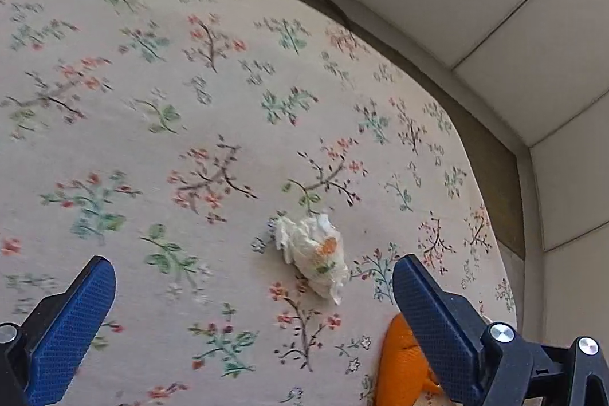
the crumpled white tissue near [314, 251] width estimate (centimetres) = 3.4
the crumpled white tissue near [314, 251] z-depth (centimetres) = 20.4
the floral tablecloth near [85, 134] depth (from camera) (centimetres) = 20.1
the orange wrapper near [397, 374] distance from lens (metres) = 0.186
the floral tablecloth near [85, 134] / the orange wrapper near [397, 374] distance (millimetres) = 251
